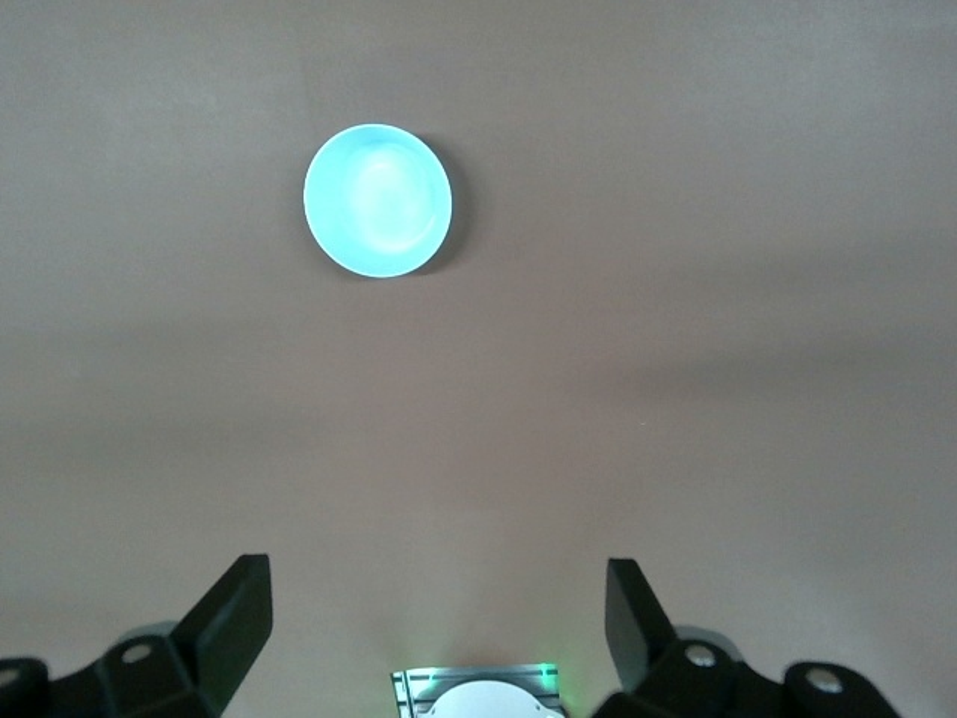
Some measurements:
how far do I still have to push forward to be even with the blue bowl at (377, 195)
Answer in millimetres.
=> approximately 359 mm
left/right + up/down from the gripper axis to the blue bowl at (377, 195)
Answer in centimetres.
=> 7.7 cm left, 16.3 cm up
